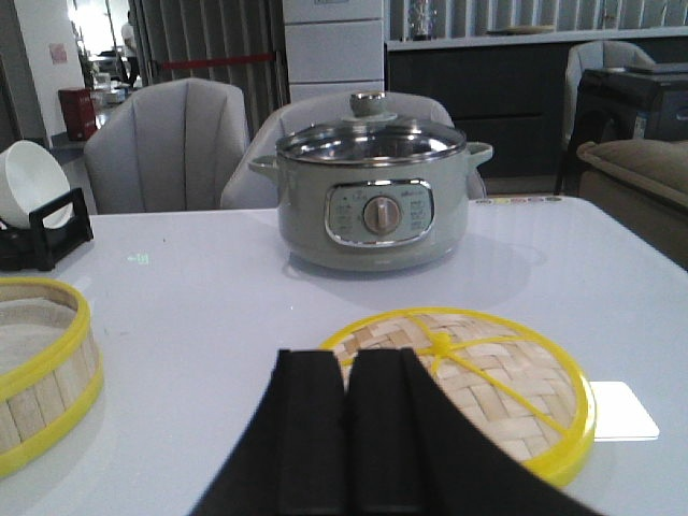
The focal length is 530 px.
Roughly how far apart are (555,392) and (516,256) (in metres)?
0.310

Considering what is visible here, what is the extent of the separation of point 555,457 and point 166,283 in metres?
0.469

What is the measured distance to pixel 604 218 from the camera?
2.540ft

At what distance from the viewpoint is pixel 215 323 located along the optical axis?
543 mm

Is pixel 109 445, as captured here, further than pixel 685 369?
No

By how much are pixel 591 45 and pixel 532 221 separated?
2.277 metres

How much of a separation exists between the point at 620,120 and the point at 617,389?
1.683 meters

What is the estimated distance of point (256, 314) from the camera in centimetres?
55.6

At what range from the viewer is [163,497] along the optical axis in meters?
0.340

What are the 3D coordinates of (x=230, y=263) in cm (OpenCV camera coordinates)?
(-14.2, 2.4, 68.5)

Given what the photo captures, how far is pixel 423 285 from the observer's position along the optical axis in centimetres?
60.1

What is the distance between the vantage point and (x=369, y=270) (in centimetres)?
60.7

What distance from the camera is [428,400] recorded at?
0.093 m

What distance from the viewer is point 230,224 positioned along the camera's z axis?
0.829m

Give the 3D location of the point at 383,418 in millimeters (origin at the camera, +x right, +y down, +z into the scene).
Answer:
(7, 30, 93)

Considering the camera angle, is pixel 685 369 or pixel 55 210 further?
pixel 55 210

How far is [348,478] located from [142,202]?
1581mm

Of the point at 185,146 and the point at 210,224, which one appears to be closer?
the point at 210,224

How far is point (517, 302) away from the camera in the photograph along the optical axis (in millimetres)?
555

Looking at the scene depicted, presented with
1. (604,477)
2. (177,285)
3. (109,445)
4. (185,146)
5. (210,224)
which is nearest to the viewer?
(604,477)

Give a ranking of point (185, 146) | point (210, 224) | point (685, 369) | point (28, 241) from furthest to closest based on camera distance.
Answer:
1. point (185, 146)
2. point (210, 224)
3. point (28, 241)
4. point (685, 369)

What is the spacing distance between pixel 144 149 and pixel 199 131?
6.79 inches

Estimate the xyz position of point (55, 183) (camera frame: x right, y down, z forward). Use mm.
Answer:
(-404, -88, 756)
